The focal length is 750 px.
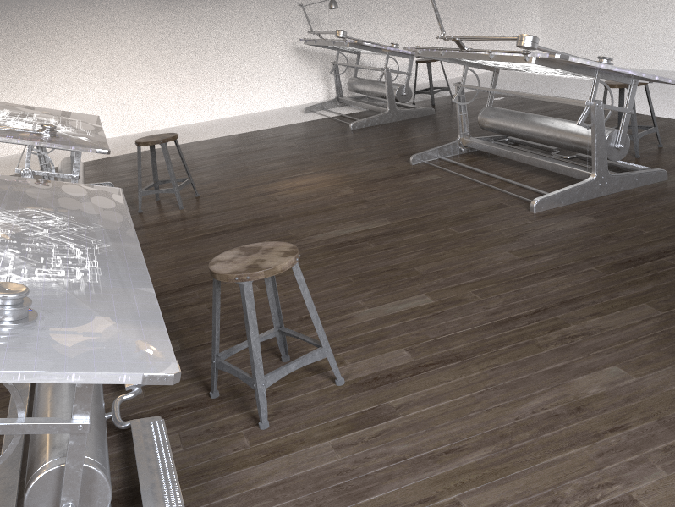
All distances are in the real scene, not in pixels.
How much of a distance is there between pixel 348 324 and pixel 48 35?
24.1ft

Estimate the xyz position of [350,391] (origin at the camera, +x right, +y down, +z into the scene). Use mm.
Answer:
(48, 486, 2706)

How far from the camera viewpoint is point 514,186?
4.89 metres

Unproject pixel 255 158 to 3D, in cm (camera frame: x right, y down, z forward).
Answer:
(-76, -88, 696)

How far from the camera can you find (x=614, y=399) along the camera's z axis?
2412 millimetres

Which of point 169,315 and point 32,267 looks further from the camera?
point 169,315

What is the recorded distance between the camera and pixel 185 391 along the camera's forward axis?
2.89 meters

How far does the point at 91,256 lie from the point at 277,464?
853 millimetres

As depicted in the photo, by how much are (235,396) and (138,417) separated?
13.6 inches

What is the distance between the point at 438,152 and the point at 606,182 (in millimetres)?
1752

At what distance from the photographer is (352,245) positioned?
421cm

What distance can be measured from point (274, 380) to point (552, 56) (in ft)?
8.00

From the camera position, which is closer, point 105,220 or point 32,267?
point 32,267

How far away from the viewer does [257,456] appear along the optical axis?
2419 millimetres

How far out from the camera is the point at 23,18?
348 inches

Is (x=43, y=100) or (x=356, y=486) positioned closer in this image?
(x=356, y=486)

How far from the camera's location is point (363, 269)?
3829mm

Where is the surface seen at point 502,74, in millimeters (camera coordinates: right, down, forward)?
(2375, -2571, 10502)

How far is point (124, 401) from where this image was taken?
114 inches

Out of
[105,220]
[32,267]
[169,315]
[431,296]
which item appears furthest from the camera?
[169,315]

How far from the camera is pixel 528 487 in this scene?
2080 mm

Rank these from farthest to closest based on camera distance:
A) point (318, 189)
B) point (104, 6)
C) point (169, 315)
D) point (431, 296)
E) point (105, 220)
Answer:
point (104, 6) → point (318, 189) → point (169, 315) → point (431, 296) → point (105, 220)

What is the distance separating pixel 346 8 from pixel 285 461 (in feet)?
28.3
